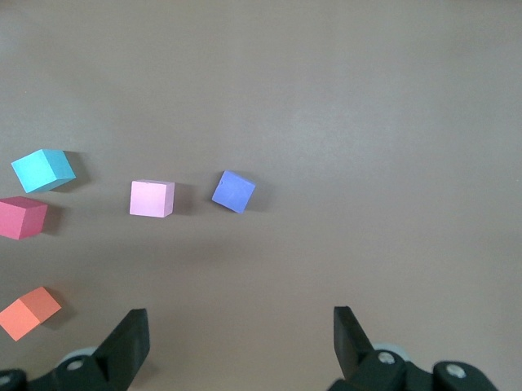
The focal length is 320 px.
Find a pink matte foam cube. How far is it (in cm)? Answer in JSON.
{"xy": [151, 195], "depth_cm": 55.7}
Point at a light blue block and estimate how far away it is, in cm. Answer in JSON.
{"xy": [44, 170], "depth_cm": 55.0}
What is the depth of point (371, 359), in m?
0.11
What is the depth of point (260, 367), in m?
0.65
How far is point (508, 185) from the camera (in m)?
0.62
